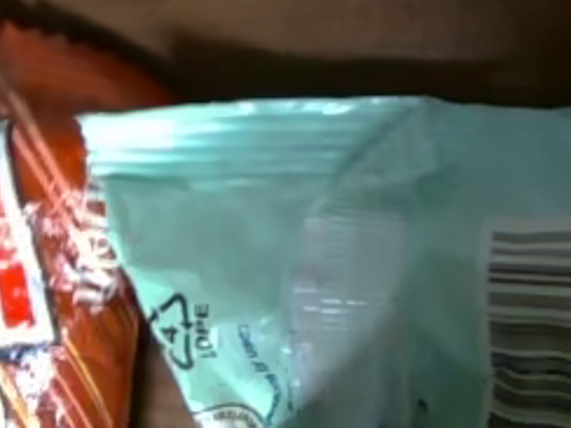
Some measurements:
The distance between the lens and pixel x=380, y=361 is 8.7 centimetres.
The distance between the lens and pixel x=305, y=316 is 8.9 centimetres.
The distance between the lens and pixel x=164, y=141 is 9.8 centimetres.
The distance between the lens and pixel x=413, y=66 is 9.5 centimetres.
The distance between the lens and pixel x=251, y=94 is 10.5 centimetres.
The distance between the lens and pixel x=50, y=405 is 11.4 centimetres.
